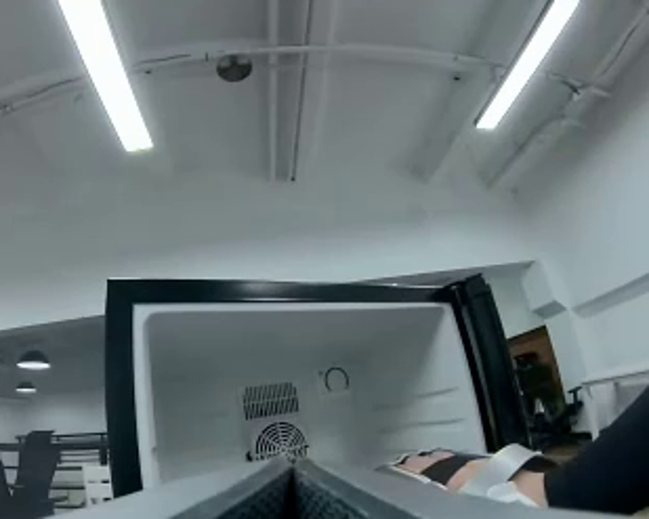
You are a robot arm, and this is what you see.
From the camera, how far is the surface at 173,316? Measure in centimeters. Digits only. 23.4
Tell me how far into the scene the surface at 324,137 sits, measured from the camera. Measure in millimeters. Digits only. 3026
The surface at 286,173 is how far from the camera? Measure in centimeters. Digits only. 320.2
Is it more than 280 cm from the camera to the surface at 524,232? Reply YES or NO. YES.
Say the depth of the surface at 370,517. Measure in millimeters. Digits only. 62
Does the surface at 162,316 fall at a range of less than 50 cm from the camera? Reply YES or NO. YES.
